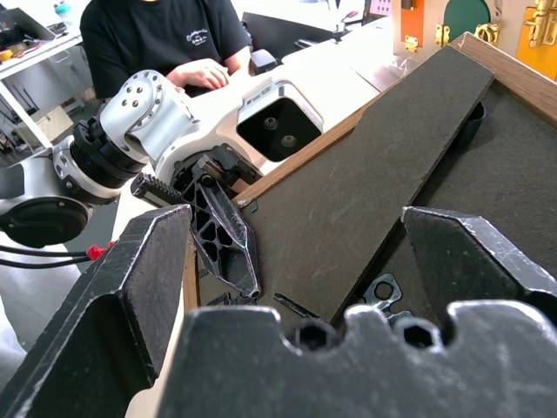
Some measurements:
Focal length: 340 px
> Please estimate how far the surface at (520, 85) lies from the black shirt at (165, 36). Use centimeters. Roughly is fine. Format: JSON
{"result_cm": 100}
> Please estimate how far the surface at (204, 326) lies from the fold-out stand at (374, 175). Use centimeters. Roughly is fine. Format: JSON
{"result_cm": 11}
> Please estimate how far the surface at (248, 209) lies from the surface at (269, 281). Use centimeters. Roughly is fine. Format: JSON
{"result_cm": 5}
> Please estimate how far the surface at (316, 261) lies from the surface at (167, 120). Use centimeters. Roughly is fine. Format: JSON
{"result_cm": 16}
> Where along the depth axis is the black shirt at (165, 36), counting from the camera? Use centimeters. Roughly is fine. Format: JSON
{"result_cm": 94}
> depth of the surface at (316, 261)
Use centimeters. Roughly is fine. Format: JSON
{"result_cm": 14}
